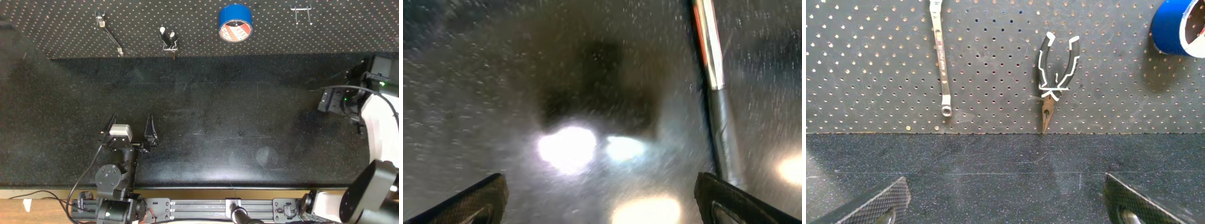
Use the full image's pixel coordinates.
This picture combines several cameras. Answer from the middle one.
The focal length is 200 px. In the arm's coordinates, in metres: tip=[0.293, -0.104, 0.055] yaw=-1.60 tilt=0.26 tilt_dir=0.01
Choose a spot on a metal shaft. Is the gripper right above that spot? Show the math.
Metal shaft: pixel (718, 106)
Spot straight below the gripper: (603, 139)
Error right in the picture ≈ 0.080 m
Error up in the picture ≈ 0.026 m
Picture right, in the arm's axes = (cos(yaw), sin(yaw)) = (cos(-1.60), sin(-1.60)) = (-0.029, -1.000)
Picture up, in the arm's axes = (-sin(yaw), cos(yaw)) = (1.000, -0.029)
Move = error right × picture right + error up × picture up = 0.080 × (-0.029, -1.000) + 0.026 × (1.000, -0.029) = (0.024, -0.081) m
Goal = tip + move = (0.293, -0.104) + (0.024, -0.081) = (0.317, -0.185) m
Distance to move = √(0.024² + (-0.081)²) = 0.084 m
Lined up (within 0.02 m)? 0.084 ≥ 0.02, so no
